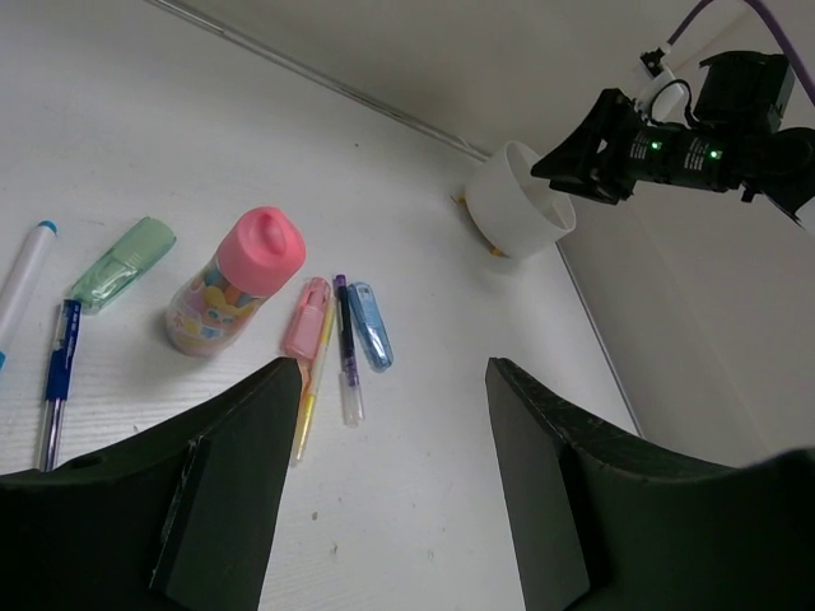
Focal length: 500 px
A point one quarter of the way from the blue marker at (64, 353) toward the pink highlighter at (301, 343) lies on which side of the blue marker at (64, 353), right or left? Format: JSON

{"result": "right"}

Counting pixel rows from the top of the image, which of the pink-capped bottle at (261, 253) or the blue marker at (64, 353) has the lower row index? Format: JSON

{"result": "the pink-capped bottle"}

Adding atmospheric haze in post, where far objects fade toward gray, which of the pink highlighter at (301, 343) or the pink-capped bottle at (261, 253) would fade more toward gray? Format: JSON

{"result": "the pink highlighter"}

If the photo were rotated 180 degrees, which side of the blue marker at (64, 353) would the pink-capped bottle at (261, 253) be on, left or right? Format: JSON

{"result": "left"}

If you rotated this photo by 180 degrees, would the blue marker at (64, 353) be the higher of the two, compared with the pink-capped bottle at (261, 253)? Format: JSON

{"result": "yes"}

